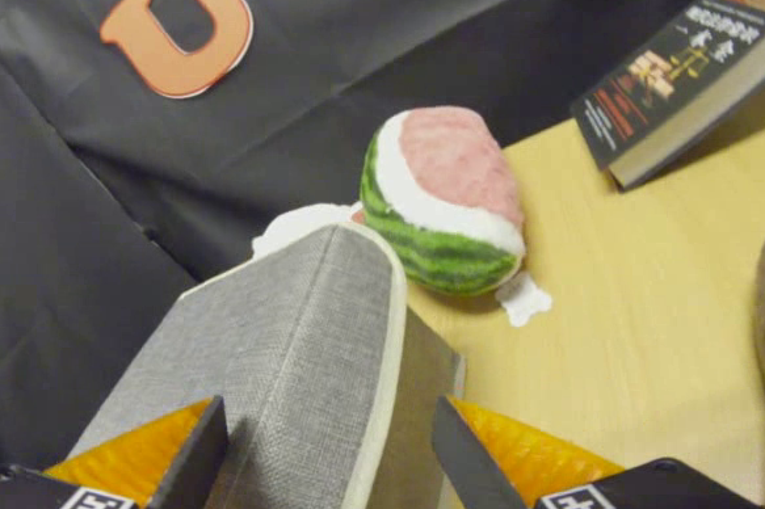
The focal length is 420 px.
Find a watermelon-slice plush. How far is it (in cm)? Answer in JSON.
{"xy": [445, 198], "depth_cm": 33.5}
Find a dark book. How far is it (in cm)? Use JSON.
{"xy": [679, 88], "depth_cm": 28.8}
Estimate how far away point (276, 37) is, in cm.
67.0
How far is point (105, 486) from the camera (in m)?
0.070
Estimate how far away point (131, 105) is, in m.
0.810
